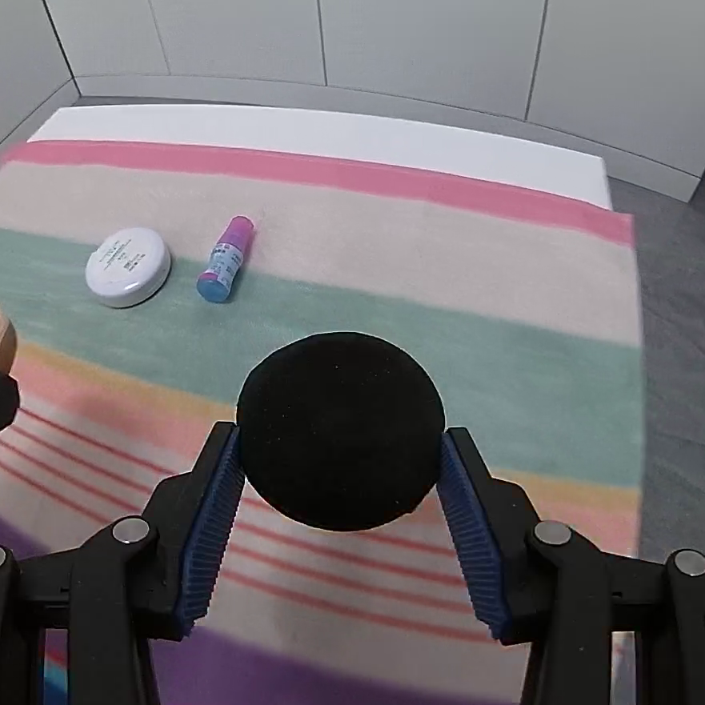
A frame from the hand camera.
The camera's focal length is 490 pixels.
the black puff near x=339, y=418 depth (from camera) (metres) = 0.115
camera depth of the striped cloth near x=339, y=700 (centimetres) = 16.1
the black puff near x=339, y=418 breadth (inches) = 1.9
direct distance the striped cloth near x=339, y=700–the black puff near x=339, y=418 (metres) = 0.147
